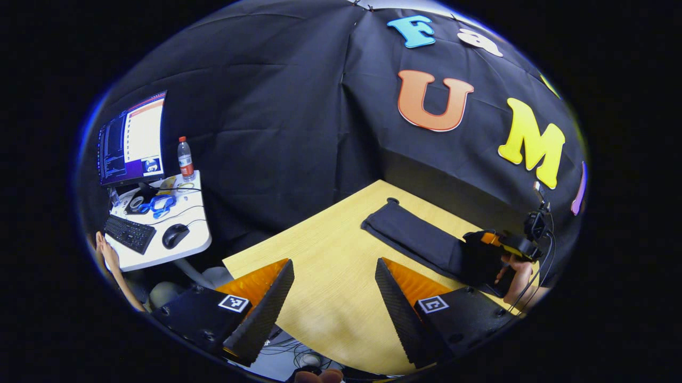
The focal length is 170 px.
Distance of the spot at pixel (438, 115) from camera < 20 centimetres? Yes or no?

No.

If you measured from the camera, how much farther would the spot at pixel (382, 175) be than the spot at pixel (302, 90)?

Approximately 22.5 centimetres.

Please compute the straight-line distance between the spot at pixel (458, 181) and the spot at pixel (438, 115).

Approximately 29.5 centimetres.

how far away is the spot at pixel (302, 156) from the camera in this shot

Approximately 77.1 centimetres.

